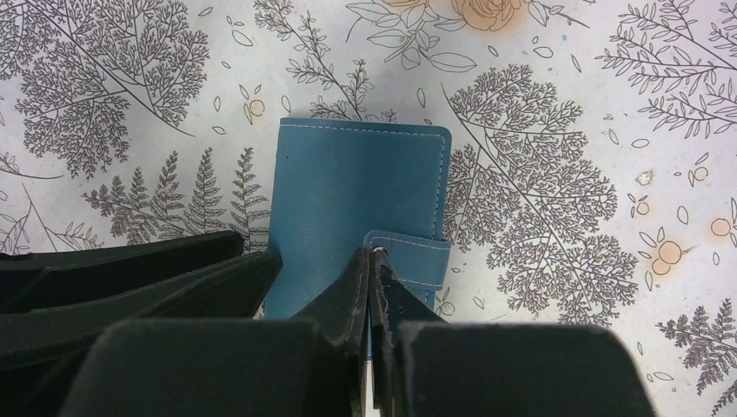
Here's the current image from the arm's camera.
<question>Find the depth of pixel [604, 27]. Answer in cm.</question>
<answer>16.2</answer>
<question>Find the depth of pixel [245, 184]. Answer in cm.</question>
<answer>18.0</answer>
<question>Find the depth of pixel [683, 330]. Answer in cm.</question>
<answer>17.5</answer>
<question>Find the depth of pixel [559, 18]. Answer in cm.</question>
<answer>16.3</answer>
<question>Find the depth of pixel [44, 263]. Answer in cm.</question>
<answer>12.2</answer>
<question>Find the depth of pixel [312, 59]. Answer in cm.</question>
<answer>17.2</answer>
<question>What's the camera's distance to pixel [381, 140] (cm)?</question>
<answer>15.4</answer>
<question>how far is it pixel [44, 263] to pixel [683, 330]
Answer in cm.</question>
<answer>26.3</answer>
